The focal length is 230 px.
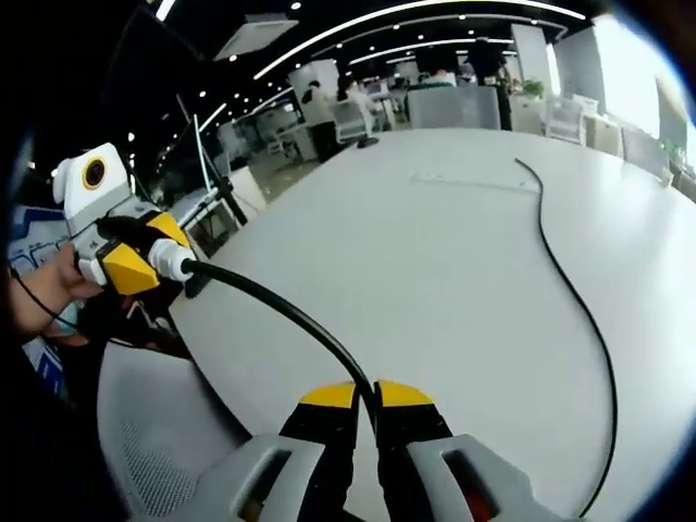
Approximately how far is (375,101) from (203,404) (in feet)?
12.507

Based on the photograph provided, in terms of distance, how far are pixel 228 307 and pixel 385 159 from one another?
2.065ft

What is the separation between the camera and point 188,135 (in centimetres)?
46.3

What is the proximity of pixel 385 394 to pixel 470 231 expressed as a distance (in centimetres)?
32.2

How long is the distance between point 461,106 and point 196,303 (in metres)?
1.237

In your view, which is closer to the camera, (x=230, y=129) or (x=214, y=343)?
(x=214, y=343)

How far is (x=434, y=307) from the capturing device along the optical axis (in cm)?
26.2

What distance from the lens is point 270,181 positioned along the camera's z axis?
372.3 cm

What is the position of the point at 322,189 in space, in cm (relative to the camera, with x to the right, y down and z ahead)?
(-10.4, -23.6, 64.3)

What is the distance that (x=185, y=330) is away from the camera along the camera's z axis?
1.223 ft

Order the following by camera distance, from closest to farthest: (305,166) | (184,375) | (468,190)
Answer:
(184,375) < (468,190) < (305,166)

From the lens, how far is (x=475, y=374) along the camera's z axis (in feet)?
0.621

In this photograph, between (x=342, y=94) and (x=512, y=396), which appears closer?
(x=512, y=396)

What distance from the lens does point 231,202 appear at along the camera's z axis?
2.324 feet

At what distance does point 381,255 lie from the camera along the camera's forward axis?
35.7 cm

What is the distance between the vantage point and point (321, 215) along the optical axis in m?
0.518

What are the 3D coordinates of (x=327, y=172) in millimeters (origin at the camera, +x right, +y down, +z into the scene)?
(-106, -346, 759)
